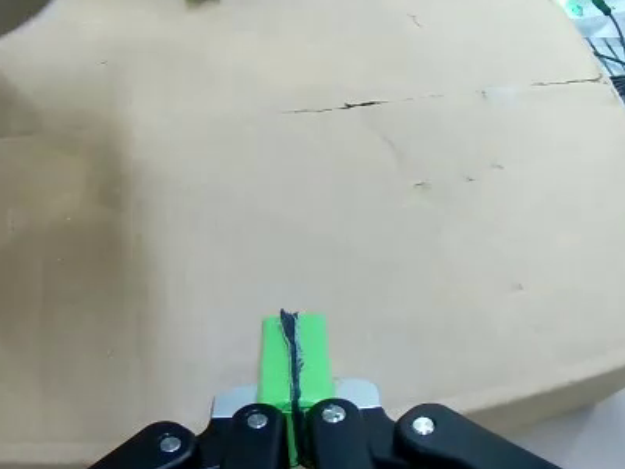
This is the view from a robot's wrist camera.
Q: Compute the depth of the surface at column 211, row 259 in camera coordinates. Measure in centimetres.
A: 18.6 centimetres
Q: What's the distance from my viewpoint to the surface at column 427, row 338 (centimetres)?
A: 17.8 centimetres
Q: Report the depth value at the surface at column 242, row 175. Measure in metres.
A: 0.205 metres
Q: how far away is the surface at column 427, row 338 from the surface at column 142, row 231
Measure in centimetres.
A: 10.2 centimetres
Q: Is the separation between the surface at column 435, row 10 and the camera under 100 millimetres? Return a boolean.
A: false
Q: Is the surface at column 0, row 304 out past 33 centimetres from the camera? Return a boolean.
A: false
